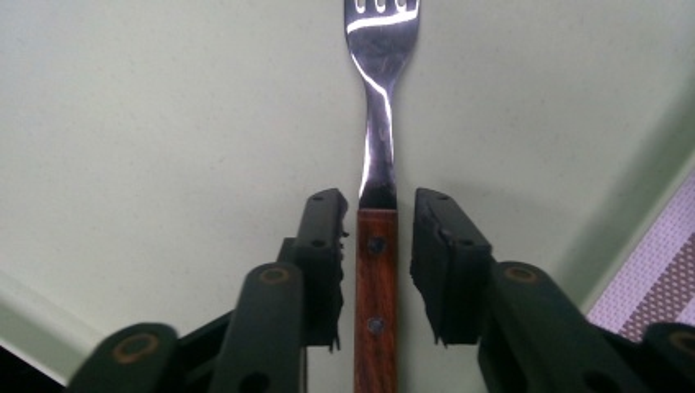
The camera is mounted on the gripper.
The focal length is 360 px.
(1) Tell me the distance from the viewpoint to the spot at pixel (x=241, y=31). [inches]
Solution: Roughly 4.9 in.
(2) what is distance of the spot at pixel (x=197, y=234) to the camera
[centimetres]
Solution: Close to 13.6 cm.
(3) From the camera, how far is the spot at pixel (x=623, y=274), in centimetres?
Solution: About 11.7 cm from the camera.
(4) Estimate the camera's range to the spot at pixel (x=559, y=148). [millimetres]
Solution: Close to 114 mm.
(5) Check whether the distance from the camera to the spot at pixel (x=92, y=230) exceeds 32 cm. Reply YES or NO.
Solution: NO
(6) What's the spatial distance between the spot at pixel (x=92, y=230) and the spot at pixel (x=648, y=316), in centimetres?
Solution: Best guess: 20.6 cm.
